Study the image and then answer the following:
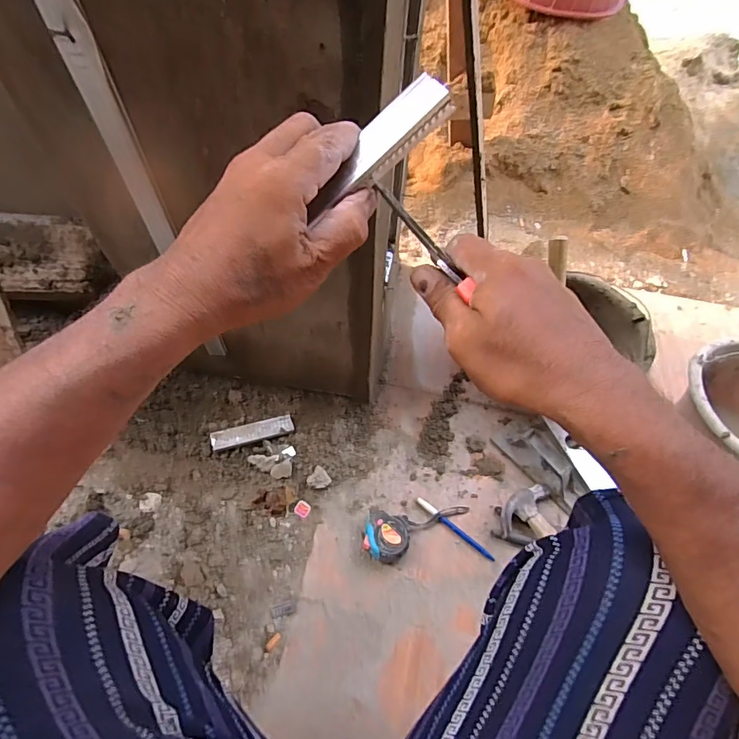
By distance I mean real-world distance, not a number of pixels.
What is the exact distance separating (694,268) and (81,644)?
4.735ft

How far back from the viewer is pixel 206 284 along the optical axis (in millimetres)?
251

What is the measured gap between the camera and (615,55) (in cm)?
122.6

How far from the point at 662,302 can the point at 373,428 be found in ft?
2.48

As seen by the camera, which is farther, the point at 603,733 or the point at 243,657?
the point at 243,657

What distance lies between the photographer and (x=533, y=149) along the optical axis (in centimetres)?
119.4

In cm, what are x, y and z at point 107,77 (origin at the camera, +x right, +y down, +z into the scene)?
(-22.8, -25.4, 40.6)

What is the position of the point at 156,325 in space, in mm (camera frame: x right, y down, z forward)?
(-111, -23, 244)

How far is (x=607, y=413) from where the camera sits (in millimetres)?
244

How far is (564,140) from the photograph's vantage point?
1.22 m

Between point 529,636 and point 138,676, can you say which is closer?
point 138,676

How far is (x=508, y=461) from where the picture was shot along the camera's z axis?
0.83m

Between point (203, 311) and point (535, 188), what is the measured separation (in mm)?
1194

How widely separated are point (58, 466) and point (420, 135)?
0.27 metres

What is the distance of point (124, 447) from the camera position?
74.2 centimetres

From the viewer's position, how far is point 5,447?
22.0 centimetres

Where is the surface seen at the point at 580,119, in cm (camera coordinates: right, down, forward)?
(55.8, -66.3, 122.4)

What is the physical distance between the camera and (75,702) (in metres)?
0.27

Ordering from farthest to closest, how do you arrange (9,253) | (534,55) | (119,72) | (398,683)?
(534,55), (9,253), (398,683), (119,72)

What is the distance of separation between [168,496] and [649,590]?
64.1 centimetres

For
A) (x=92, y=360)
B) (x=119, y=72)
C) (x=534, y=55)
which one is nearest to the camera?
(x=92, y=360)

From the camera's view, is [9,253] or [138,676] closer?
[138,676]

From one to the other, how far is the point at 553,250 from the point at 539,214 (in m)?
0.47
